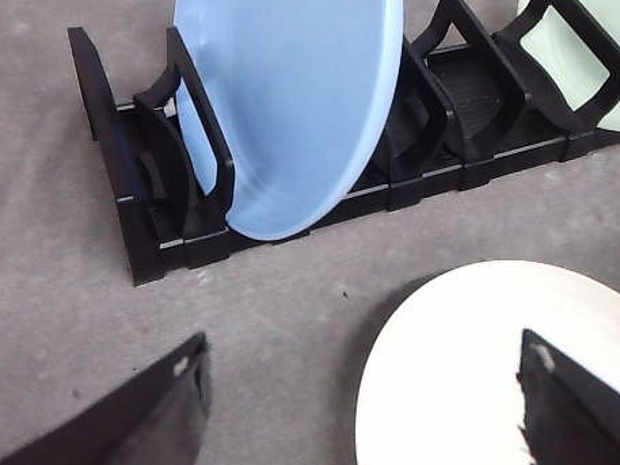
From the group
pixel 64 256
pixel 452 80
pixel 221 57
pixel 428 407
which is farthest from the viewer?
pixel 452 80

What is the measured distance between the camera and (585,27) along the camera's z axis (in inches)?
16.17

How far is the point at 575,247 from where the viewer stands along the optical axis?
1.313ft

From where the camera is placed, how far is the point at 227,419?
319mm

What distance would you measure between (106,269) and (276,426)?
129mm

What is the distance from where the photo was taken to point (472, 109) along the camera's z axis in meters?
0.43

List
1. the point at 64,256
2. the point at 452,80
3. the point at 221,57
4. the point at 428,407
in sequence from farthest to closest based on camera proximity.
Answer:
the point at 452,80 → the point at 221,57 → the point at 64,256 → the point at 428,407

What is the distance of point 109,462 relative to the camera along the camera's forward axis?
85mm

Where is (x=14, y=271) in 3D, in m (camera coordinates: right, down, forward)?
(-0.158, 0.021, 0.351)

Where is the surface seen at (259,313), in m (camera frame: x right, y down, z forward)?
(-0.028, 0.045, 0.352)

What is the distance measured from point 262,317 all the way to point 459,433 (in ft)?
0.40

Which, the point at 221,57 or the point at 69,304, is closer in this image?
the point at 69,304

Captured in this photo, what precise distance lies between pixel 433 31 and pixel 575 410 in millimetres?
374

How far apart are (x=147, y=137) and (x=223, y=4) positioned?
3.75 inches

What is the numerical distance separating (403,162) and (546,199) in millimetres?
114

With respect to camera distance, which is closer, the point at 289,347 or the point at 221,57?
the point at 289,347

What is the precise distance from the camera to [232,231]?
35.2 cm

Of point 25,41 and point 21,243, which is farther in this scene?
point 25,41

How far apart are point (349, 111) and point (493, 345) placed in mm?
162

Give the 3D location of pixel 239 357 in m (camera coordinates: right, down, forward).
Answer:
(-0.037, 0.066, 0.337)

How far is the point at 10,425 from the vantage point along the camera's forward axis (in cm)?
30.8

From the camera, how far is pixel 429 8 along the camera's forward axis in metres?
0.52

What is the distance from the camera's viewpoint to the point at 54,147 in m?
0.40
